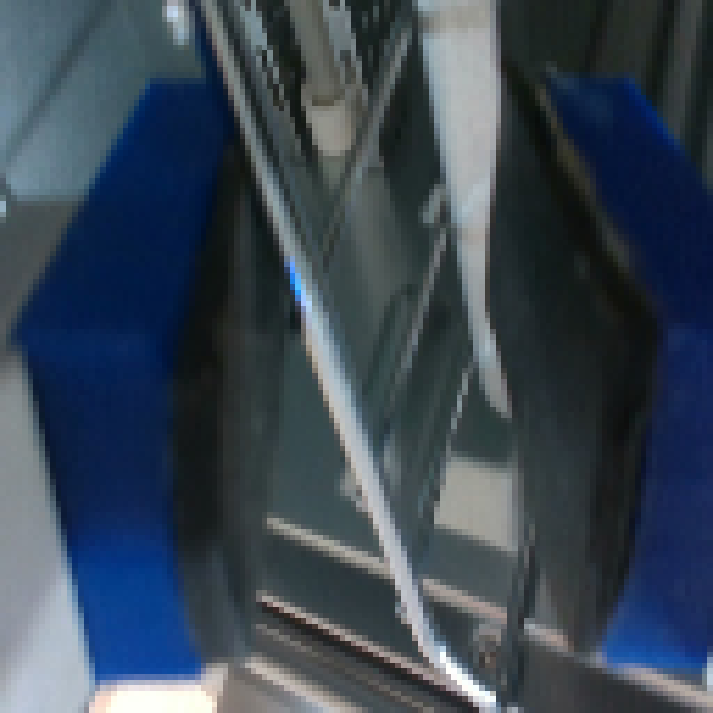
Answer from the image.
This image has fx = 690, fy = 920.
Find out if the surface at (481, 543) is farther than 0.07 meters from the camera

yep

How far off is the surface at (398, 632) from whoever took this picture?

0.131 meters

what depth is the surface at (292, 448) at

0.151 meters

